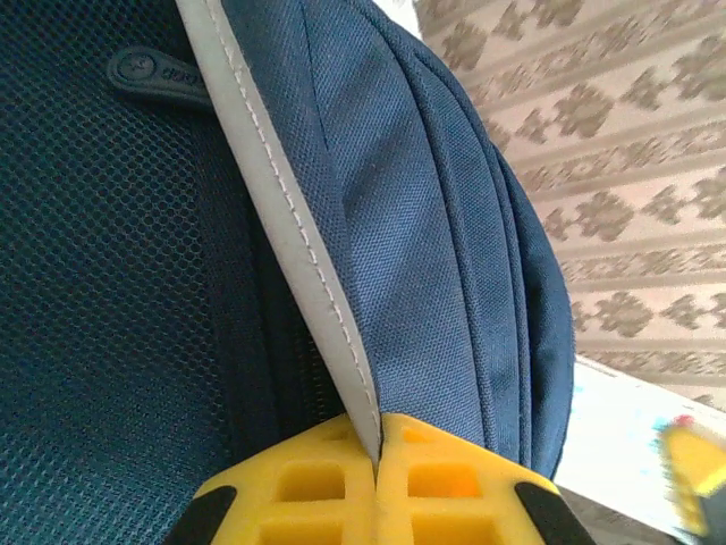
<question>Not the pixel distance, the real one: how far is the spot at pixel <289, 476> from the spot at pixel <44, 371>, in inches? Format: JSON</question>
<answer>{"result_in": 1.7}</answer>
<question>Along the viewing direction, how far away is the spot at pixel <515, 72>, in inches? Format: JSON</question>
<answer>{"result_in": 23.8}</answer>
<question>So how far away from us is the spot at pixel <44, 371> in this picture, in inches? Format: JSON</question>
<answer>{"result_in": 2.8}</answer>
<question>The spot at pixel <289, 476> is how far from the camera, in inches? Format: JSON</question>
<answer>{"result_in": 2.7}</answer>
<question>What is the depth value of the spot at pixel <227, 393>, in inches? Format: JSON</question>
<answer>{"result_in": 3.3}</answer>
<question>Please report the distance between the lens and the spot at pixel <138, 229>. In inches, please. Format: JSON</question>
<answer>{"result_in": 3.1}</answer>
